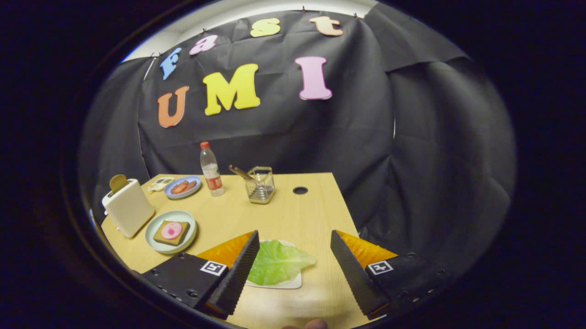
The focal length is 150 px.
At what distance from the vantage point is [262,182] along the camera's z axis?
1.508 ft

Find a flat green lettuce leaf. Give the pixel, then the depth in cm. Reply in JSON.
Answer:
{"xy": [278, 262], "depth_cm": 22.2}

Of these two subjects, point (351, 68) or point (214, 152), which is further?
point (214, 152)

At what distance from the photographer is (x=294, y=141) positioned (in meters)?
0.782

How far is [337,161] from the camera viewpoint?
2.667ft

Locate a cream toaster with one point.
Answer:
[128, 206]

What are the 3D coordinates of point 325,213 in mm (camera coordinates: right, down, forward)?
(81, 151, 400)

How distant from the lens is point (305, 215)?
15.74 inches

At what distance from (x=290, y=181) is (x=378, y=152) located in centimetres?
50.5

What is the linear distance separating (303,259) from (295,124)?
68.9cm

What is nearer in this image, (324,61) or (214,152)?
(324,61)

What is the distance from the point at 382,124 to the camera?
65.9 cm

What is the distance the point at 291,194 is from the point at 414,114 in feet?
2.179

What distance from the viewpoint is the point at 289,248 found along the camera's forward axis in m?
0.262

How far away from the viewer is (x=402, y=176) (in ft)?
1.937

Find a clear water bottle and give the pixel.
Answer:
[211, 170]

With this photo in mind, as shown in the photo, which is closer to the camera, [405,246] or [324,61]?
[405,246]

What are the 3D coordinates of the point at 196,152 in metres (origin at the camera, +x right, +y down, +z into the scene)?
(-0.670, -0.111, 0.805)

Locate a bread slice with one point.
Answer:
(118, 182)

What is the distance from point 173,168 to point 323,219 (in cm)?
112.8

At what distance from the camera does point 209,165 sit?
47.8cm

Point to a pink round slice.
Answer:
[171, 230]

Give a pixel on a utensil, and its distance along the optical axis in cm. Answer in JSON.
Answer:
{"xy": [241, 173], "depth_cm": 40.9}
